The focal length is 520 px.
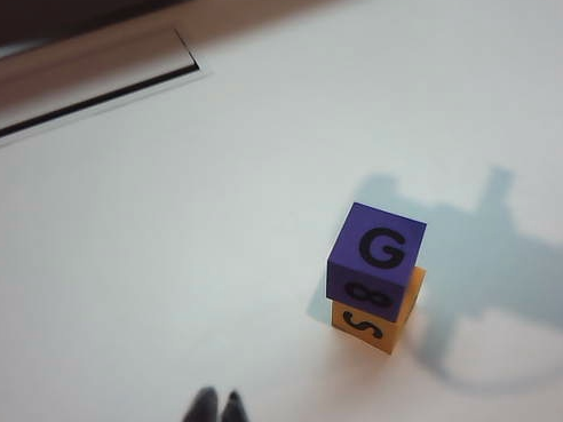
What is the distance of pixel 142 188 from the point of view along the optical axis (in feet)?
1.662

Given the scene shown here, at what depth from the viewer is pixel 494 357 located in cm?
39.0

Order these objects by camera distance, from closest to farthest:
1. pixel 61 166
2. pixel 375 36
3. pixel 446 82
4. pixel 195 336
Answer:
pixel 195 336 < pixel 61 166 < pixel 446 82 < pixel 375 36

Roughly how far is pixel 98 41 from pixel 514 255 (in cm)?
53.8

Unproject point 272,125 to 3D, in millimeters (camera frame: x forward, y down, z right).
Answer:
(549, -91, -9)

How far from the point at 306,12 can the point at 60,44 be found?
0.317 metres

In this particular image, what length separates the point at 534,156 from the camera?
0.503 m

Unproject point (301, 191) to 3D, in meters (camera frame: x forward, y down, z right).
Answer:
(0.494, -0.019, 0.019)

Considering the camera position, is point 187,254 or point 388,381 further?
point 187,254

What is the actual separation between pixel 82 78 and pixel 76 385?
0.372 m

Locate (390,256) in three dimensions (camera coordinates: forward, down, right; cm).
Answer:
(32.9, 2.9, 6.9)

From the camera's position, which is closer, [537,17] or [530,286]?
[530,286]

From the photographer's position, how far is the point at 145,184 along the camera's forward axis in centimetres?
50.9

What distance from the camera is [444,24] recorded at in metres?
0.634

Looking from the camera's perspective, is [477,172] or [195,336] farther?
[477,172]

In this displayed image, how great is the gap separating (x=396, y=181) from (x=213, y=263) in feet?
0.619

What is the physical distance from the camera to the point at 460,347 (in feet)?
1.301

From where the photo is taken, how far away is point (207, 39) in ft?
2.118

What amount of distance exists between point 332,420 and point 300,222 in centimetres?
17.2

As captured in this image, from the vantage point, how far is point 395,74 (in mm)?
585

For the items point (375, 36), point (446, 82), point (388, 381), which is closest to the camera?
point (388, 381)

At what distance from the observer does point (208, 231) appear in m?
0.472

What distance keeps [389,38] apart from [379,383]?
41.6 centimetres
